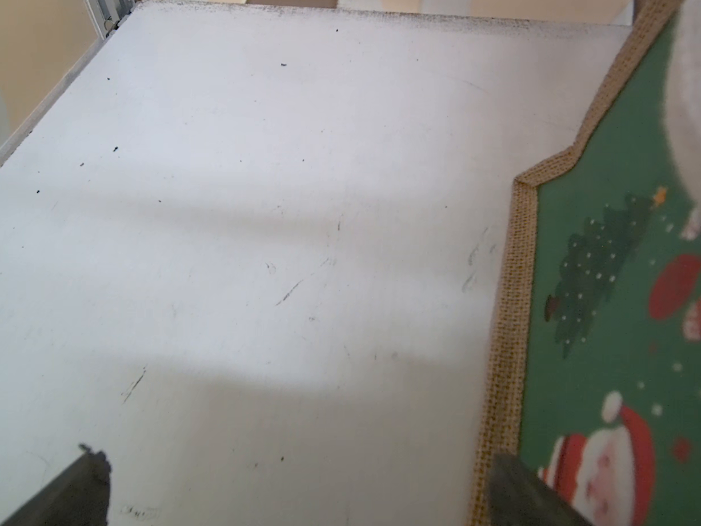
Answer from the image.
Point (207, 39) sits 31.5 cm from the camera.
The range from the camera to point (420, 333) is 18.4 cm.
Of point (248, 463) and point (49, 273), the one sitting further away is point (49, 273).
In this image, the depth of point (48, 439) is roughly 14.2 cm.
